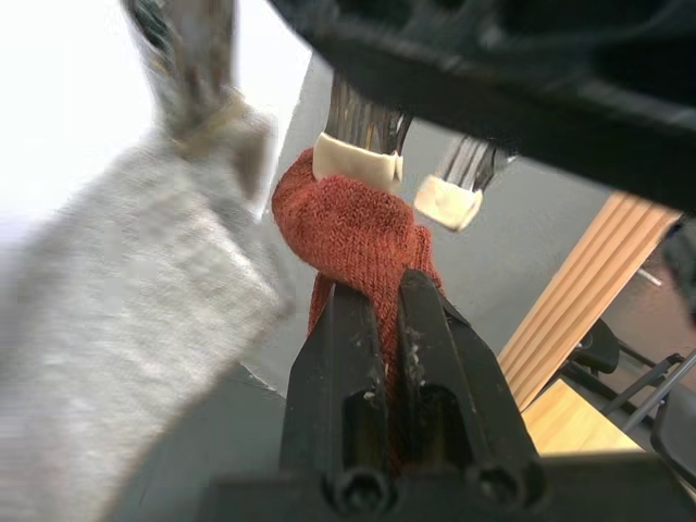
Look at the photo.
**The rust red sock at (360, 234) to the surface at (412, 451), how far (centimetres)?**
4.0

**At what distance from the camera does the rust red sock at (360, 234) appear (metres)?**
0.085

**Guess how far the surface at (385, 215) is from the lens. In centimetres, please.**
8.8

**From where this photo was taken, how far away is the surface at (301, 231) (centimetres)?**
8.8

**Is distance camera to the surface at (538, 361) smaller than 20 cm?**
No.

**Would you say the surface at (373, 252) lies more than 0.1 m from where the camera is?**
No.

